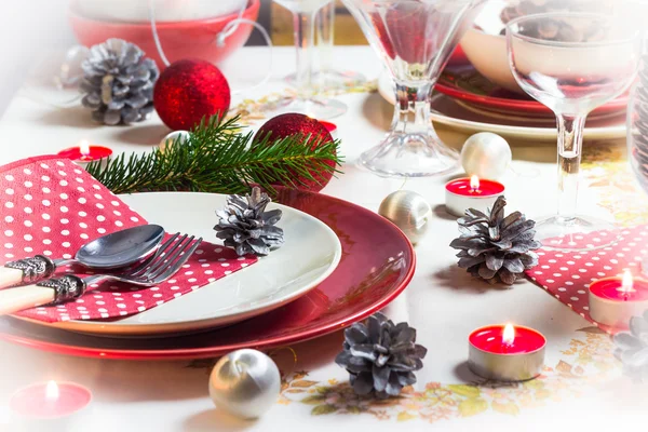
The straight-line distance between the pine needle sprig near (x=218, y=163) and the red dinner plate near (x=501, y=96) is 312mm.
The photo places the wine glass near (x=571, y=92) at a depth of 801mm.
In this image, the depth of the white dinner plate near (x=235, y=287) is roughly 727mm.
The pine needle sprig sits 868mm from the camera.
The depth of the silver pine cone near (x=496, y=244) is 766mm.
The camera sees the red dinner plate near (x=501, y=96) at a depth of 1084mm.
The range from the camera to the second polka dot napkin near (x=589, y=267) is 780mm.
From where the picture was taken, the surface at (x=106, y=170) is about 867mm away.
